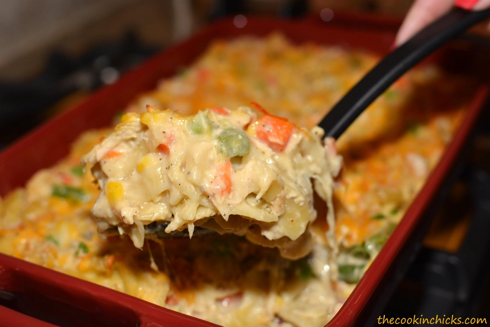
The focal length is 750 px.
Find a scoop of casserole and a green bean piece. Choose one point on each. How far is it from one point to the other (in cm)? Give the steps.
Scoop of casserole: at (216, 176), depth: about 25.4 cm
Green bean piece: at (69, 192), depth: about 33.6 cm
Gap across the image: about 6.9 cm
Depth gap = 33.6 - 25.4 = 8.2 cm
Distance = sqrt(gap across the image^2 + depth gap^2) = sqrt(6.9^2 + 8.2^2) = 10.7 cm
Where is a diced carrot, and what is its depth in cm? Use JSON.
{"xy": [274, 131], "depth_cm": 26.8}
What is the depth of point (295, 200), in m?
0.266
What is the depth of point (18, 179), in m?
0.340
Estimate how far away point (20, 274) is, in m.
0.263
